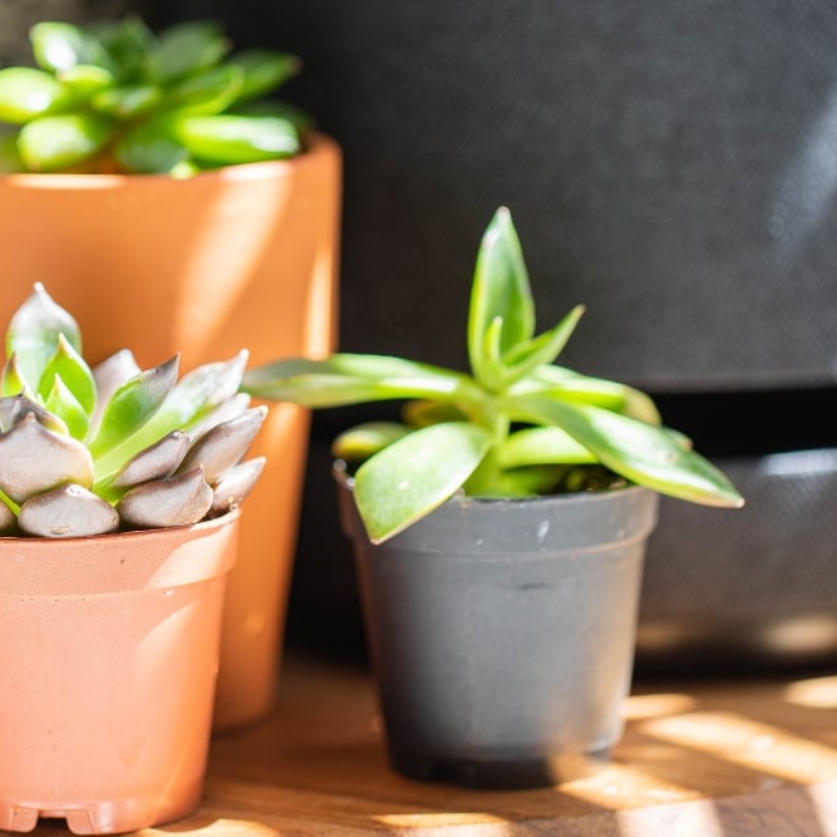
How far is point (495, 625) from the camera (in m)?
0.639
